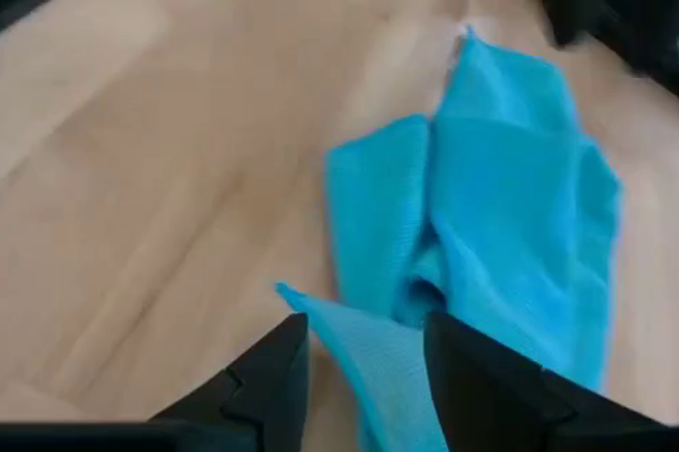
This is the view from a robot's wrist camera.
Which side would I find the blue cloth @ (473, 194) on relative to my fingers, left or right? right
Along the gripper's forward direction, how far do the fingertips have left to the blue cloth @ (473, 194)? 128 mm
